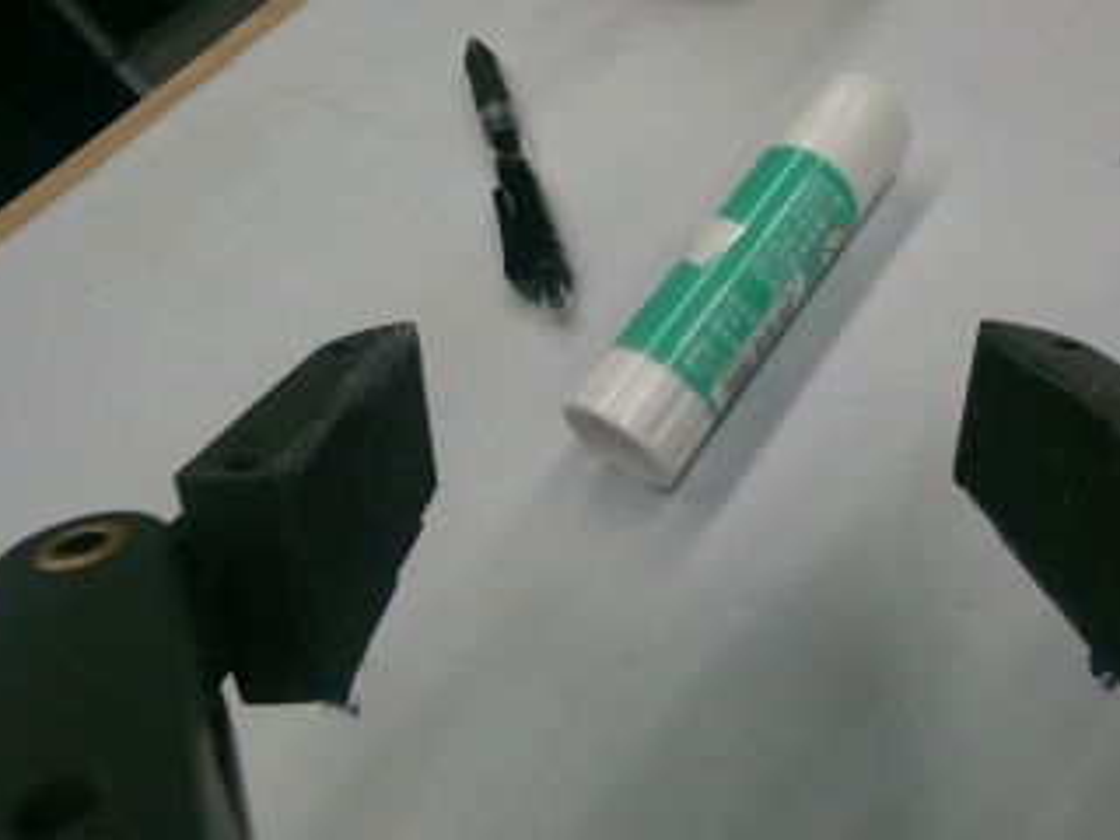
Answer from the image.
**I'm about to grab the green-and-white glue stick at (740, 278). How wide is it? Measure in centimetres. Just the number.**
2.5

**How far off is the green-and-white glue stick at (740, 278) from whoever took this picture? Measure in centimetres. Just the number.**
14.5

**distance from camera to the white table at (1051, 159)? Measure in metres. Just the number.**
0.167

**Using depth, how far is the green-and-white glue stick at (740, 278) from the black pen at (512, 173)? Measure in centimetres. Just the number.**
9.7

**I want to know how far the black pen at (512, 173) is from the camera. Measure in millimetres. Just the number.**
211

